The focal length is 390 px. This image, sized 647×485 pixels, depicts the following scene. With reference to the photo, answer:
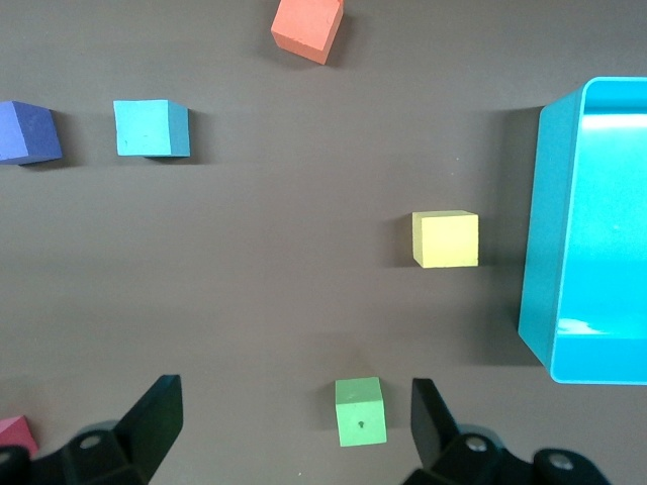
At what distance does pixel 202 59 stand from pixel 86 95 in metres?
0.156

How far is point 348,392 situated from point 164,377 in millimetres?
410

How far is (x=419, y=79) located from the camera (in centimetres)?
47.2

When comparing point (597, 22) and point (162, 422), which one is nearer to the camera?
point (162, 422)

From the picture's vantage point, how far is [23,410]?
57.1cm

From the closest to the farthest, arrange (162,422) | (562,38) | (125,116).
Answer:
(162,422), (125,116), (562,38)

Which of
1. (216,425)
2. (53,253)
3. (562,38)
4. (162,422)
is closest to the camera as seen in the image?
(162,422)

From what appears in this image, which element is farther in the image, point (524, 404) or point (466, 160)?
point (524, 404)

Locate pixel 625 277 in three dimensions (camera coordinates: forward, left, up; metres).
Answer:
(0.505, -0.390, -0.043)

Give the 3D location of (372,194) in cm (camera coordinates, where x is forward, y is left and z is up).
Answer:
(49.9, -5.9, 6.3)

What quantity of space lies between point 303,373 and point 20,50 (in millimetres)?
548

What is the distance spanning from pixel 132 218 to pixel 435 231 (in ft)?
1.263

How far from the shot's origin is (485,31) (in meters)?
0.460

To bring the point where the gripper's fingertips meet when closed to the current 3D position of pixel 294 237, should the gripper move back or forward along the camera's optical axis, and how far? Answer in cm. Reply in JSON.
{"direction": "forward", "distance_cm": 34.8}

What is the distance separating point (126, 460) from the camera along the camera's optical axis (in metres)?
0.102

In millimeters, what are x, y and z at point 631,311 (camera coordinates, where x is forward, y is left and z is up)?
(512, -404, -90)

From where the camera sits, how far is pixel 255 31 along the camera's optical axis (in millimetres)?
467

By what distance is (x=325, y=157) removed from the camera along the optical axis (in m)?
0.492

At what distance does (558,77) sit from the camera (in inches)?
18.41

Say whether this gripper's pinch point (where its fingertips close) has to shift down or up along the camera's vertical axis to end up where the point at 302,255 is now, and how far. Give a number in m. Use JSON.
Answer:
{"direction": "up", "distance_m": 0.045}

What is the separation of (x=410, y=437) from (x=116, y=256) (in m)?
0.483

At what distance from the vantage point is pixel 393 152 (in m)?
0.488

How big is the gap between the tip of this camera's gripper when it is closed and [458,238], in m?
0.329

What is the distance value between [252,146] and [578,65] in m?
0.407

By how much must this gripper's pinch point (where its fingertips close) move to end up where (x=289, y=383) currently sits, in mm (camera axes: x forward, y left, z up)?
(387, 41, -137)

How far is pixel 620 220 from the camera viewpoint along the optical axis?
19.36 inches

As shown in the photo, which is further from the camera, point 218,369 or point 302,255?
point 218,369
